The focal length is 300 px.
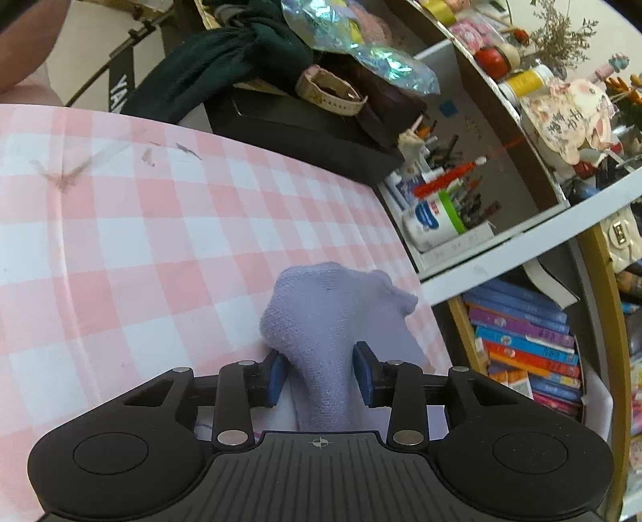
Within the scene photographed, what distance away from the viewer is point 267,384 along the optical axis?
0.10 metres

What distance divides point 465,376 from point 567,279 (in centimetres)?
60.8

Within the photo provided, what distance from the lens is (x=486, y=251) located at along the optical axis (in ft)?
1.38

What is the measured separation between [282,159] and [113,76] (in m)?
0.90

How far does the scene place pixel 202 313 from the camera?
138 mm

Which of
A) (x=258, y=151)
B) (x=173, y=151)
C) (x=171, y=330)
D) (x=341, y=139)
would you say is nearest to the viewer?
(x=171, y=330)

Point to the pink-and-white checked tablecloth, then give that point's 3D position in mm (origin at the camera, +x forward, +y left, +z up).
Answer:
(141, 249), at (122, 85, 13)

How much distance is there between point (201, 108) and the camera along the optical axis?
0.24m

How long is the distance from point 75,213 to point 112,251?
1.03 inches

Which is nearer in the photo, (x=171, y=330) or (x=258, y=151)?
(x=171, y=330)

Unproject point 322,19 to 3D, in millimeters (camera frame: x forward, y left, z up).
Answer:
(218, -1, 260)

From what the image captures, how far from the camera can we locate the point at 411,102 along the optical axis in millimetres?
345

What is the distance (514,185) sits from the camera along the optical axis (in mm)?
587

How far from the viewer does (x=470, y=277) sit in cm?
42.9

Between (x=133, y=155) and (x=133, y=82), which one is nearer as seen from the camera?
(x=133, y=155)

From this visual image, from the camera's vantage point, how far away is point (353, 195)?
385 mm

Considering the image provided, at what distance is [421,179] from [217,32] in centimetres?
48.8

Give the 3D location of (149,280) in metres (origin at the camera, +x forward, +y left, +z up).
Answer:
(0.120, 0.078, -0.001)

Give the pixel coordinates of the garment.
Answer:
(321, 321)
